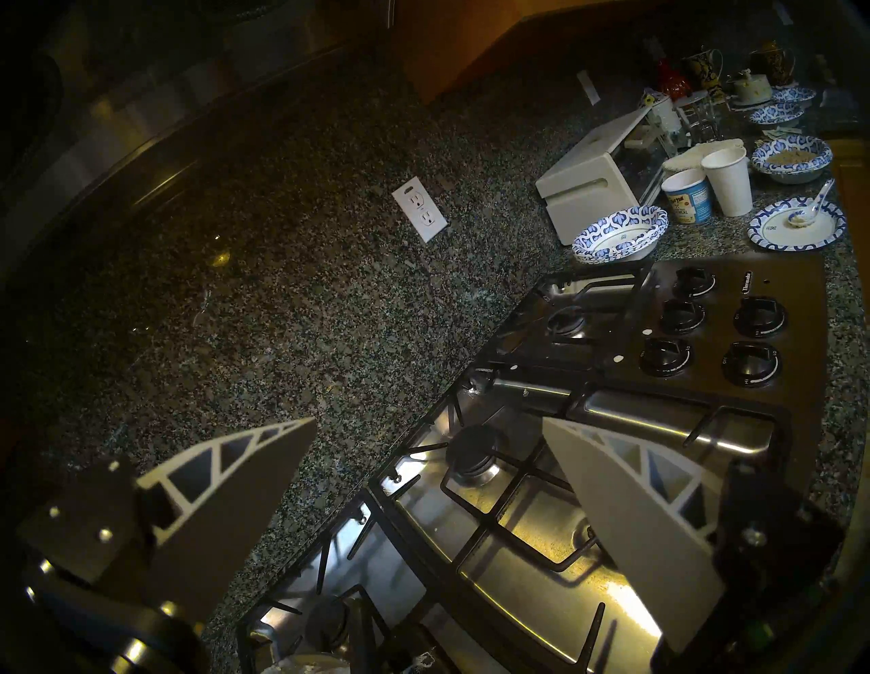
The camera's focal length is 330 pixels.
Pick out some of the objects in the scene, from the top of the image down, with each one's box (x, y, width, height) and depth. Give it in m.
brown patterned pitcher: [683, 49, 42, 54], 0.940 m
red bottle: [657, 58, 36, 43], 1.027 m
white bread box: [536, 107, 132, 138], 0.651 m
white paper cup: [701, 147, 51, 70], 0.455 m
white paper cup: [661, 168, 51, 56], 0.540 m
white electrical outlet: [392, 176, 55, 67], 0.624 m
blue patterned bowl: [572, 206, 96, 58], 0.650 m
stainless steel gas stove: [239, 254, 587, 419], 0.362 m

